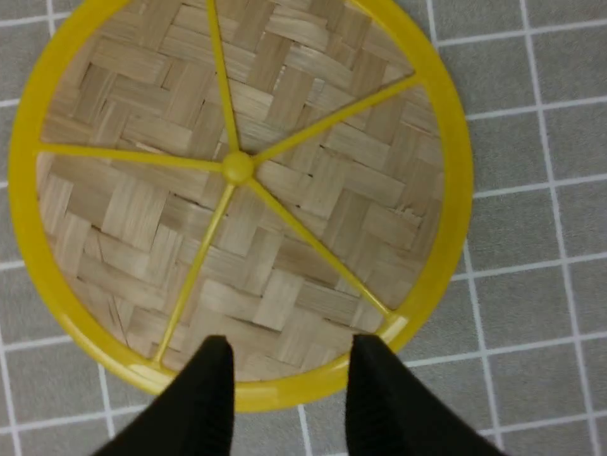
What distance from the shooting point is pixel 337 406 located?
278mm

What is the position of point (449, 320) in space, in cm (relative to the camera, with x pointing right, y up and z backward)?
(7.1, -4.5, -28.2)

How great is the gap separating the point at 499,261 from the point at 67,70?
0.734 feet

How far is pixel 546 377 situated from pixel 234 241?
6.60 inches

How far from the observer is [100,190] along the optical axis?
250mm

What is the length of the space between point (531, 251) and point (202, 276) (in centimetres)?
16.0

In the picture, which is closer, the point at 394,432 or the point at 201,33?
the point at 394,432

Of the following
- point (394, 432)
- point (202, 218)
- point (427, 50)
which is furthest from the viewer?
point (427, 50)

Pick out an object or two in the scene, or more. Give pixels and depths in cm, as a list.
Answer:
- lid (313,190): 24.9 cm

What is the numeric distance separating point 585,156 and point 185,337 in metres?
0.211

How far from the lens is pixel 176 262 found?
0.246 metres

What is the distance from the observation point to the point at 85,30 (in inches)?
10.28

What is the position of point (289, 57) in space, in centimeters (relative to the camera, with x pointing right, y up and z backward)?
(-0.6, 7.5, -25.5)

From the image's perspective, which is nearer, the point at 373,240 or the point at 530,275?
the point at 373,240

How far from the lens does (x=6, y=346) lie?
27.0 cm

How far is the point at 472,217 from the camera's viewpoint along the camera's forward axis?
284 millimetres

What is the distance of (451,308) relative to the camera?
0.282 metres

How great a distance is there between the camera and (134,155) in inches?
9.60
